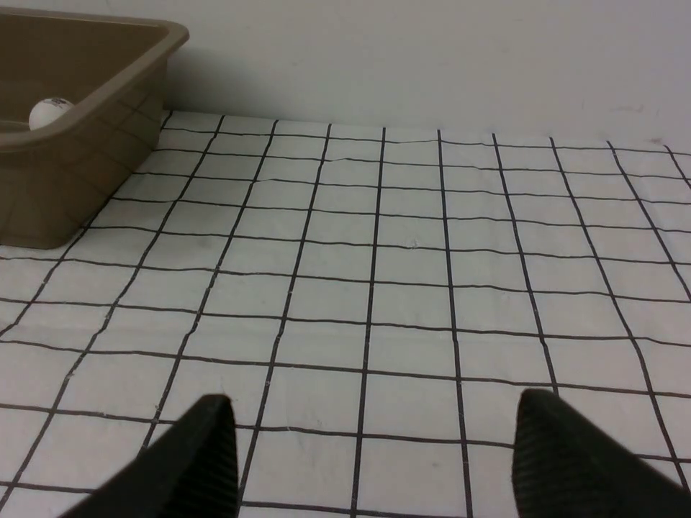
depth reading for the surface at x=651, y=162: 53.6 cm.
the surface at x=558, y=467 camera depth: 9.5 cm.
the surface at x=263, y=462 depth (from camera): 28.8 cm.
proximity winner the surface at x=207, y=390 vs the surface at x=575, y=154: The surface at x=207, y=390.
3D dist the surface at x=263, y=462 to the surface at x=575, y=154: 38.8 cm.
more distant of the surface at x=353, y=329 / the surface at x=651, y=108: The surface at x=651, y=108.
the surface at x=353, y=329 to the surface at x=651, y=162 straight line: 32.3 cm.
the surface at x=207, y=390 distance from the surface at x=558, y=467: 25.1 cm.
